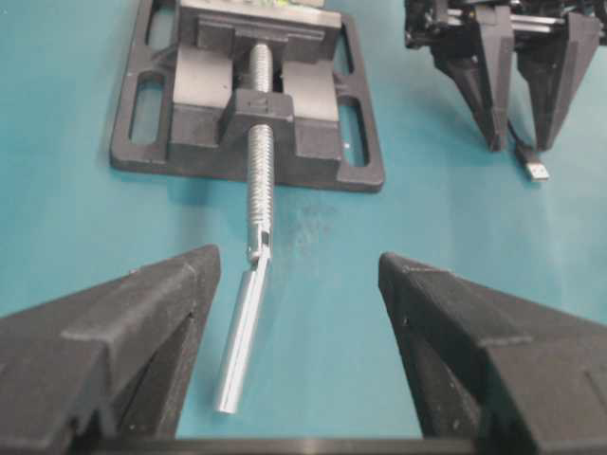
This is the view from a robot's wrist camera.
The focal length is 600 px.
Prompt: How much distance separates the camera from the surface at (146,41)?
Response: I'd estimate 16.4 in.

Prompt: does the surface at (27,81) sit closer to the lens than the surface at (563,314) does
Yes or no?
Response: No.

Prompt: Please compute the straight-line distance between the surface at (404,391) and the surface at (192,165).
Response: 6.6 in

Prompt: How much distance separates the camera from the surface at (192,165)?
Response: Maybe 13.6 in.

